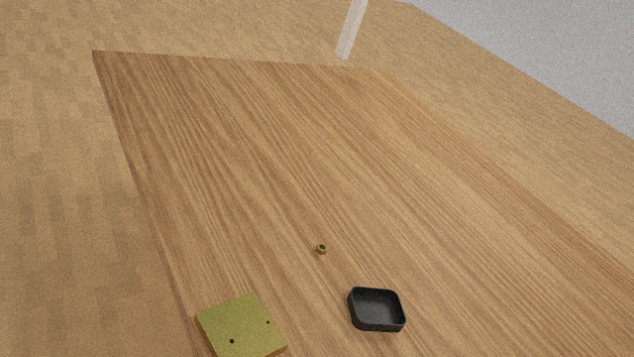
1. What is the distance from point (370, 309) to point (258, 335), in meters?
0.208
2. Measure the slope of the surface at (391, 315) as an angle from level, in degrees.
1
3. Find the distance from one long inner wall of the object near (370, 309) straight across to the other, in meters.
0.068
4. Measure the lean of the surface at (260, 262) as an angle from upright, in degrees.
90
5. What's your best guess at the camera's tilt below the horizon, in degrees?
34
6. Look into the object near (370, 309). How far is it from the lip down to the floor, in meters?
0.018
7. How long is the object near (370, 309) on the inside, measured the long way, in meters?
0.085
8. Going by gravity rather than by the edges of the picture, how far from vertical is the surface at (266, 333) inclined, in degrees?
90
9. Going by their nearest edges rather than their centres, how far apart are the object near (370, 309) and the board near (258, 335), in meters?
0.125
